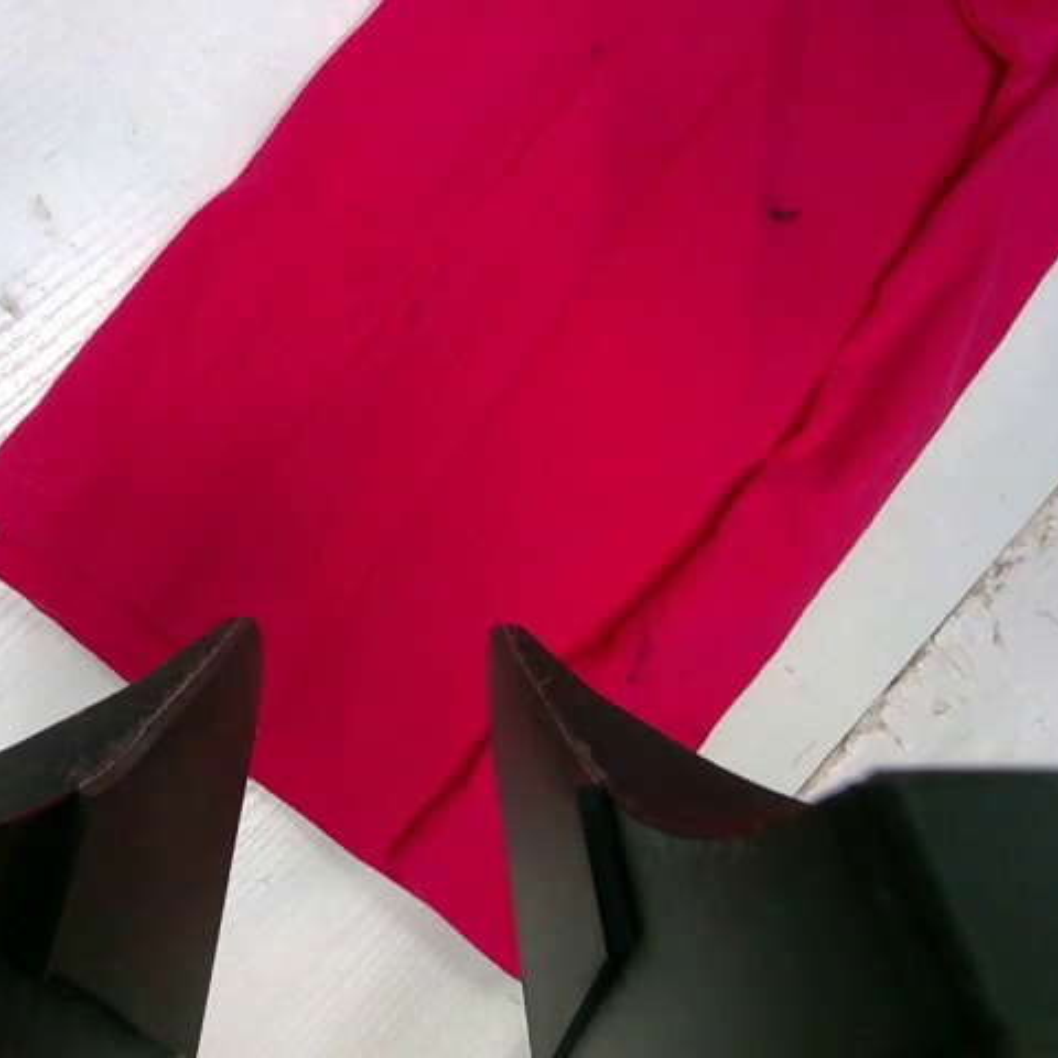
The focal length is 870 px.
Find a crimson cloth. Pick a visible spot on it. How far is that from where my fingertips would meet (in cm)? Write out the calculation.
Where the fingertips would meet: at (373, 640), depth ≈ 14.9 cm
Crimson cloth: at (587, 307), depth ≈ 29.8 cm
Ahead = object depth - fingertip depth = 29.8 - 14.9 = 14.9 cm
Right of the fingertips ≈ 6.9 cm
Down from the fingertips ≈ -9.8 cm
Distance = sqrt(ahead^2 + right^2 + down^2) = sqrt(14.9^2 + 6.9^2 + (-9.8)^2) = 19.1 cm
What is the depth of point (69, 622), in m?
0.264
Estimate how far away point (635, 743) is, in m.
0.091
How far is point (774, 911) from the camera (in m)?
0.046
